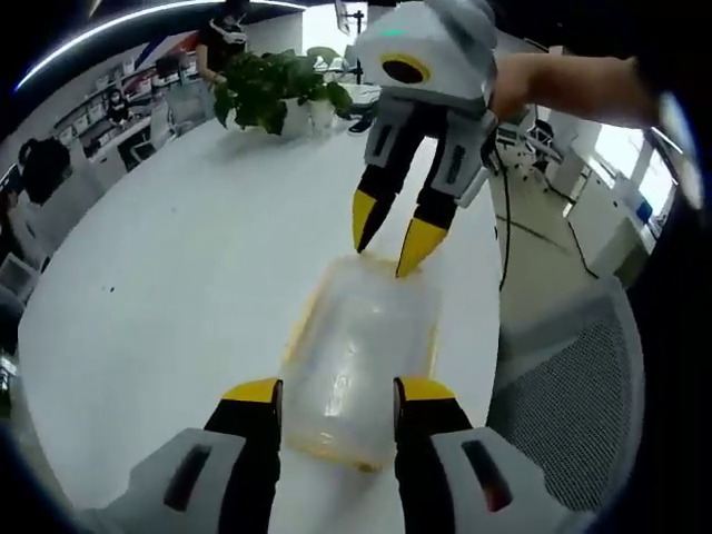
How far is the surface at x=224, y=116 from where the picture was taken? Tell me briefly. Approximately 42.5 centimeters.
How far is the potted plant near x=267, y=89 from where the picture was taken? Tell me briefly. Approximately 41.3 centimeters.
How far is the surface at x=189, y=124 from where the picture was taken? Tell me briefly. Approximately 133.8 centimeters.
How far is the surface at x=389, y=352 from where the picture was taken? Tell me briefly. Approximately 24.4 centimeters.
